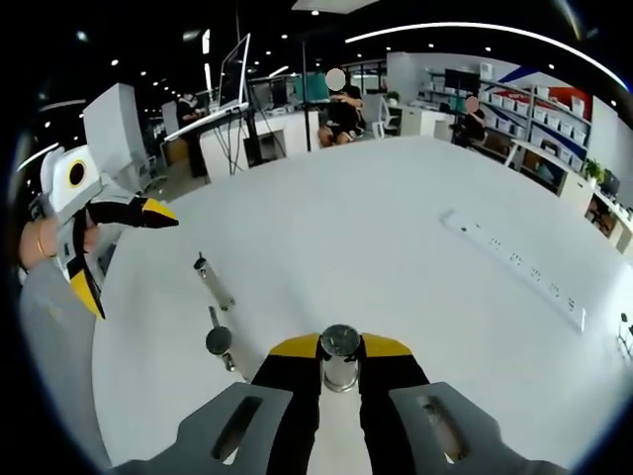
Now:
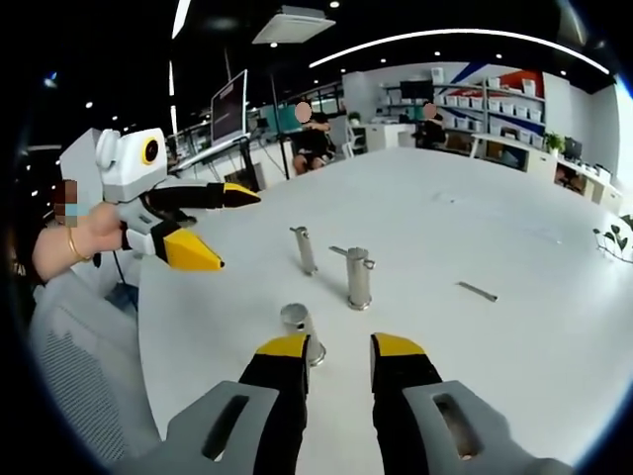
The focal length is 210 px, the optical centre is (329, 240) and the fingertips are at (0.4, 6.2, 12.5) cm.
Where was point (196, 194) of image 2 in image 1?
[121, 210]
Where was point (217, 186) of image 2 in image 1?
[138, 204]
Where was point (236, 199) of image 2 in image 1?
[156, 220]
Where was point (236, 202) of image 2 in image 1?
[157, 223]
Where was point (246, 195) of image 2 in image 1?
[164, 217]
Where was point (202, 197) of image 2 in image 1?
[126, 214]
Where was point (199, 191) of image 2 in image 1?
[122, 208]
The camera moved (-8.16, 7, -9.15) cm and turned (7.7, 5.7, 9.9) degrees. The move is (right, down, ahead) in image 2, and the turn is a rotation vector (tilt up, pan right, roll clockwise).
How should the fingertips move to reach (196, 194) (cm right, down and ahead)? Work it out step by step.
In image 1: (121, 210)
Lens distortion: too large to triangulate
Depth by eye ~ 19.3 cm
Right of the camera ~ -14.7 cm
Down from the camera ~ -5.1 cm
From the fingertips = (right, down, depth) - fingertips = (-14.7, -5.1, 19.3) - (0.4, 6.2, 12.5) = (-15.1, -11.3, 6.8) cm
Would the fingertips close on that exact spot? no
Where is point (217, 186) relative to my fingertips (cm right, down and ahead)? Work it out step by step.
In image 1: (138, 204)
Lens distortion: too large to triangulate
Depth by eye ~ 20.0 cm
Right of the camera ~ -12.3 cm
Down from the camera ~ -5.9 cm
From the fingertips = (right, down, depth) - fingertips = (-12.3, -5.9, 20.0) - (0.4, 6.2, 12.5) = (-12.7, -12.1, 7.5) cm
Would the fingertips close on that exact spot? no
